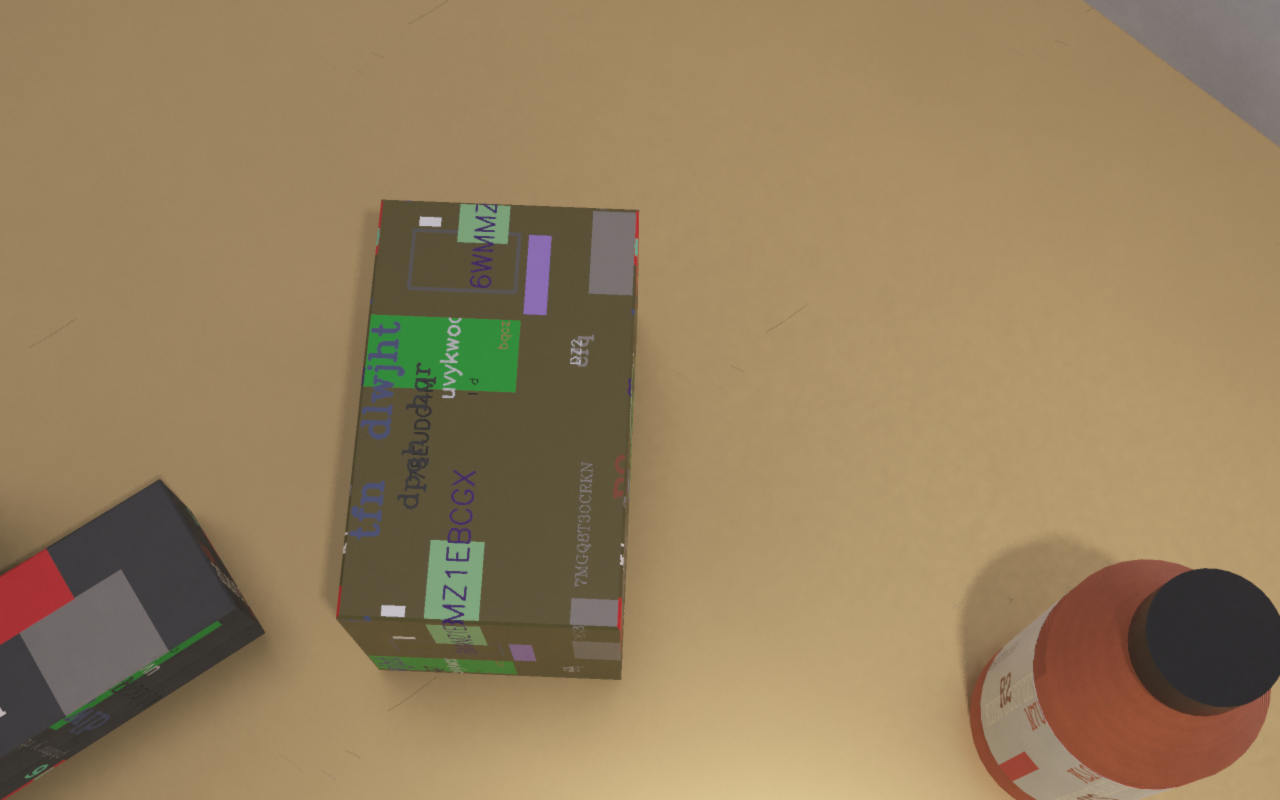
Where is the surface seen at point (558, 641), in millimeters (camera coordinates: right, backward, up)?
(-21, -402, -62)

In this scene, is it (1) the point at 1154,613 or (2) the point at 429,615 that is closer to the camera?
(1) the point at 1154,613

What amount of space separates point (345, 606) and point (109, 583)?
8.2 cm

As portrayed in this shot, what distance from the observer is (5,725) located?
1.355 ft

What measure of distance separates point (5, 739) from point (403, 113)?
231 mm

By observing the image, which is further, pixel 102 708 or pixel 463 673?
pixel 463 673

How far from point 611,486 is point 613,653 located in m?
0.049

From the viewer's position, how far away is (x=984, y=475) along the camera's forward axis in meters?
0.476

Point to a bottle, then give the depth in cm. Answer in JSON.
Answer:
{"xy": [1129, 685], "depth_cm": 34.7}

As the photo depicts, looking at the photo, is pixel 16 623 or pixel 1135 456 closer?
pixel 16 623

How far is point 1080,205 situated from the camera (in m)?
0.508

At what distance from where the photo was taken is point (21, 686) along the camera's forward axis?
0.416m

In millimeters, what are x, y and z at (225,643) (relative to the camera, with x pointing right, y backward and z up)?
(-118, -444, -69)

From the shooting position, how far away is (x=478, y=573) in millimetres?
390

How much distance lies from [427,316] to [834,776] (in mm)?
175

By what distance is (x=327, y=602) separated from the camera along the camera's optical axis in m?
0.461

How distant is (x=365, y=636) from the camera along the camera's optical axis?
1.334 feet

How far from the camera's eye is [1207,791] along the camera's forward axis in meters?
0.445
